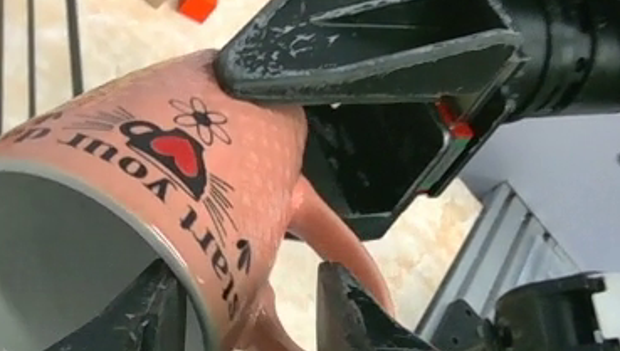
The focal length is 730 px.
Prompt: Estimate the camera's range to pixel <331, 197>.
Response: Along the camera's viewing axis, pixel <331, 197> is 24.4 centimeters out.

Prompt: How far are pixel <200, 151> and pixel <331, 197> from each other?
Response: Pixel <200, 151> and pixel <331, 197> sit about 10.1 centimeters from each other.

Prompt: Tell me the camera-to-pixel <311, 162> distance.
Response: Looking through the camera, pixel <311, 162> is about 25.1 centimeters away.

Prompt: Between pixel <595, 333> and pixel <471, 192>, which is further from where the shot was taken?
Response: Comparing how far pixel <471, 192> and pixel <595, 333> are from the camera, the farther is pixel <471, 192>.

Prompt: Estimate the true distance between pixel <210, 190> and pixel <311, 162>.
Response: The vector from pixel <210, 190> to pixel <311, 162> has a length of 11.0 centimeters.

